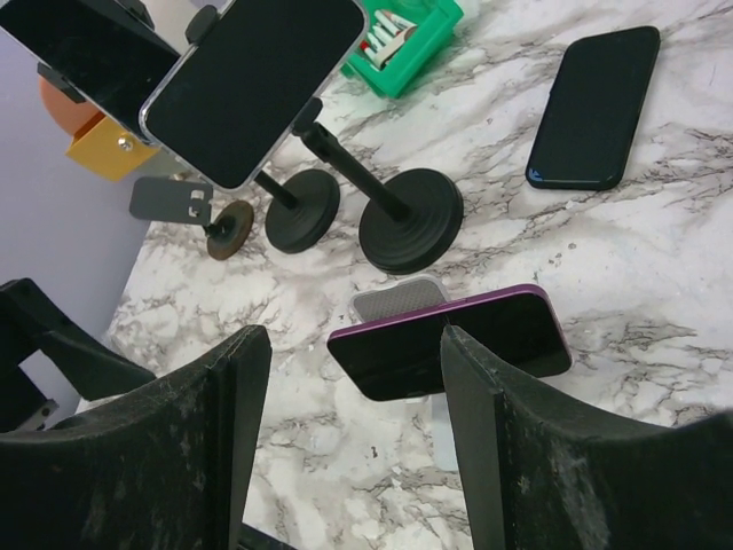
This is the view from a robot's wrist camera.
If the two objects switched spots, which would shift right in the camera's view, the purple-edged phone at pixel (391,355) or the dark phone at pixel (89,40)?
Answer:
the dark phone
If I tell you to grab whichever is farther left in the image, which do you take, the dark phone at pixel (89,40) or the purple-edged phone at pixel (391,355)?
Answer:
the dark phone
